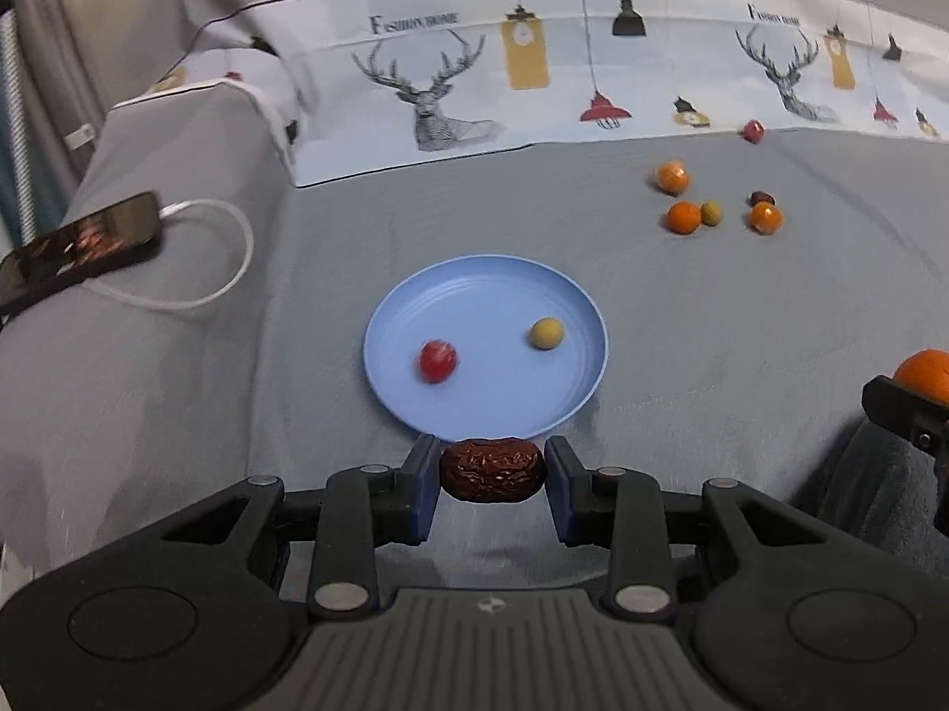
* **the deer-print cloth-the red cherry tomato closer to camera:** The red cherry tomato.
* **the wrinkled dark red date near (x=494, y=471) ↔ the yellow-green fruit near (x=547, y=333) distance:** 29.8 cm.
* **the red cherry tomato span across:** 3.4 cm.
* **Euclidean the deer-print cloth near (x=580, y=71)–the blue plate near (x=511, y=299):** 44.1 cm.
* **the blue plate vs the phone nearer:** The phone.
